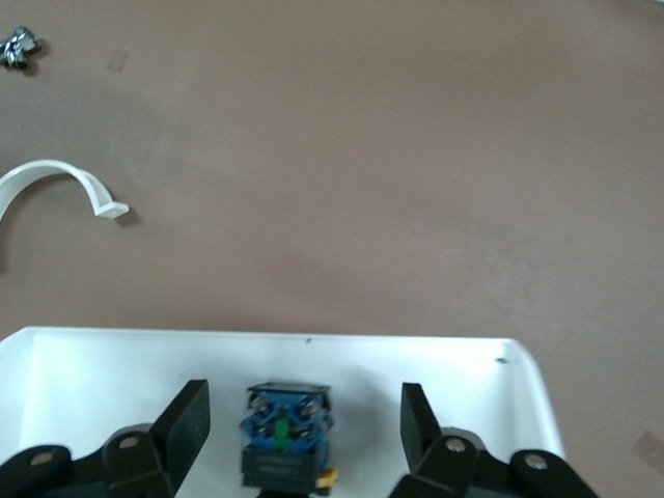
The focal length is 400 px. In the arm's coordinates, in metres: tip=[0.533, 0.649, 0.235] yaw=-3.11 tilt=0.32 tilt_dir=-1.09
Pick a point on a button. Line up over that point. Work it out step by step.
Button: pixel (284, 436)
Spot straight below the gripper: (314, 391)
Error right in the image: about -0.012 m
Error up in the image: about -0.018 m
Image right, in the arm's axes = (cos(yaw), sin(yaw)) = (cos(-3.11), sin(-3.11)) = (-1.000, -0.032)
Image up, in the arm's axes = (-sin(yaw), cos(yaw)) = (0.032, -1.000)
Move = error right * image right + error up * image up = -0.012 * (-1.000, -0.032) + (-0.018) * (0.032, -1.000) = (0.011, 0.018) m
New position = tip + move = (0.533, 0.649) + (0.011, 0.018) = (0.544, 0.667) m
Distance to move = sqrt(0.011^2 + 0.018^2) = 0.021 m
Lined up before the move (within 0.02 m)? 0.021 >= 0.02, so no
